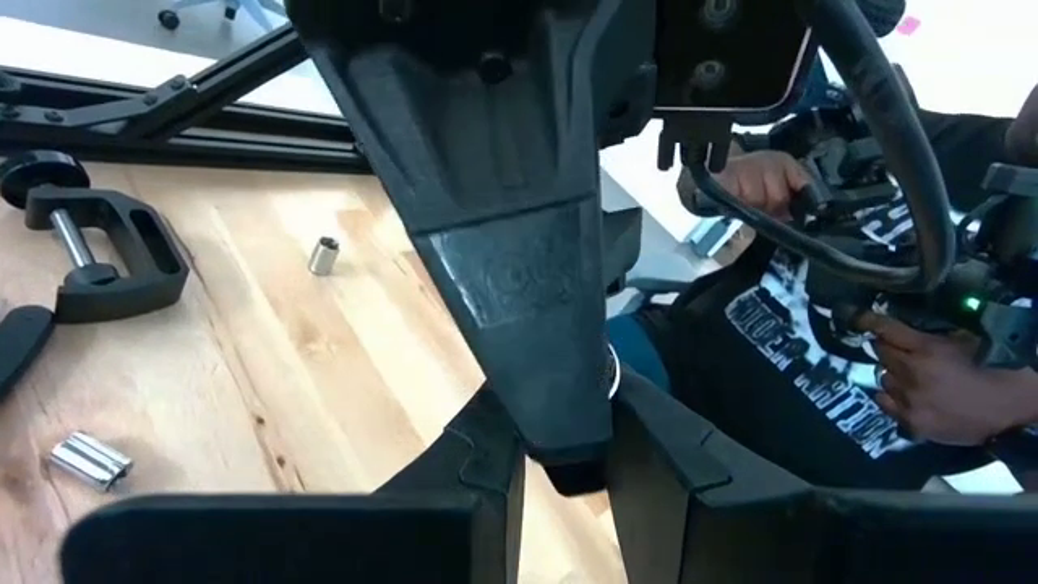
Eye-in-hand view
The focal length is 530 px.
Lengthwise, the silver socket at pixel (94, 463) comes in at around three centimetres.
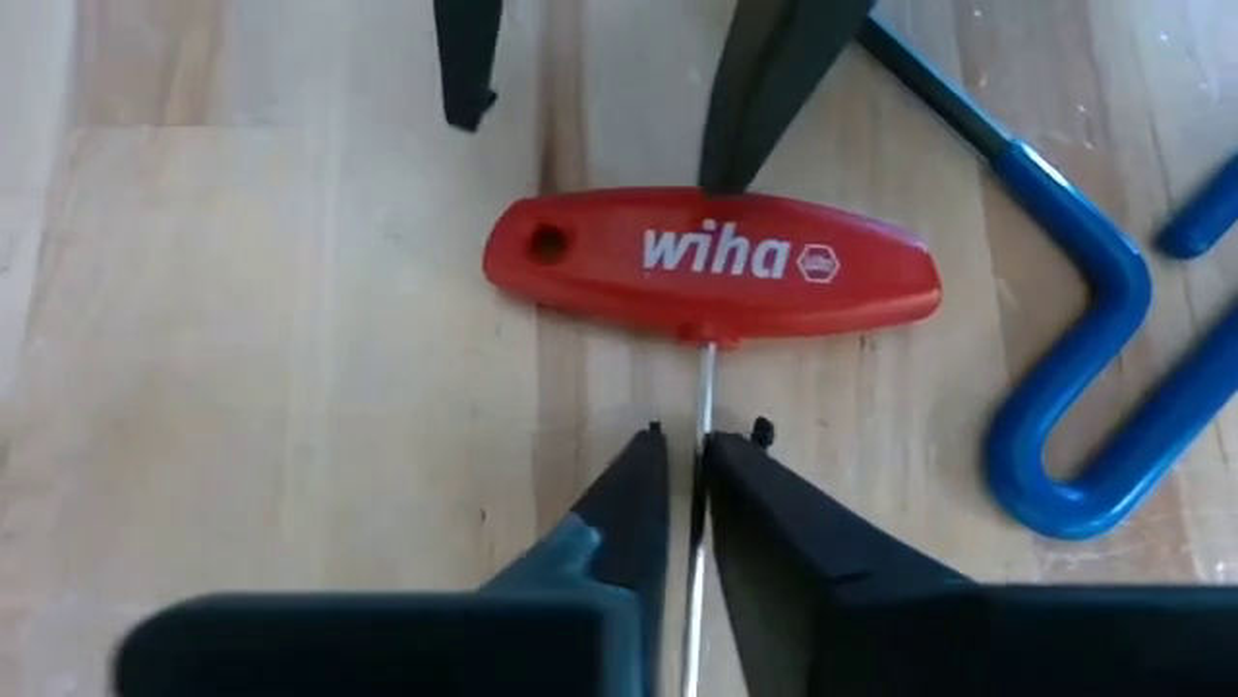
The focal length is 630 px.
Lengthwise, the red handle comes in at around seven centimetres.
